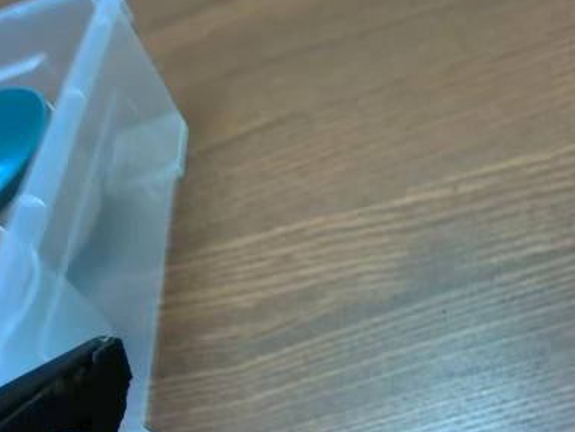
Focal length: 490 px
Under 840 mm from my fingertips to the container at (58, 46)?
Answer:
Yep.
